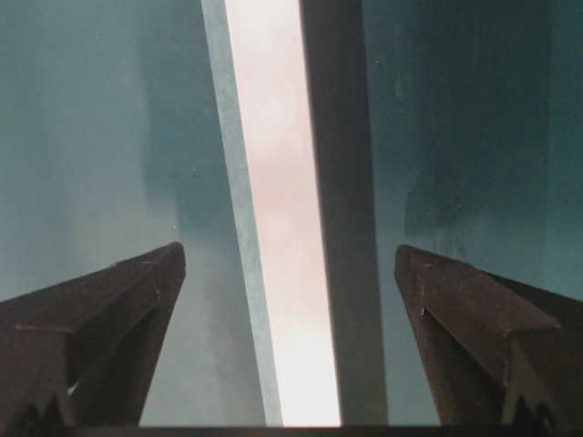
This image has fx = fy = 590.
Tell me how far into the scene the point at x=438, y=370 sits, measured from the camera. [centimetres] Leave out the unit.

13.0

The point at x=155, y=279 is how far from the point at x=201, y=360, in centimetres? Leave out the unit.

6.8

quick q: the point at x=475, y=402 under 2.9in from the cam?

Nope.

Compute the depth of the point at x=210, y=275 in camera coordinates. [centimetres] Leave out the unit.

18.5

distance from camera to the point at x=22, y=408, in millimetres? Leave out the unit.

82

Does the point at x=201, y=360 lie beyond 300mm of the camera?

Nope.

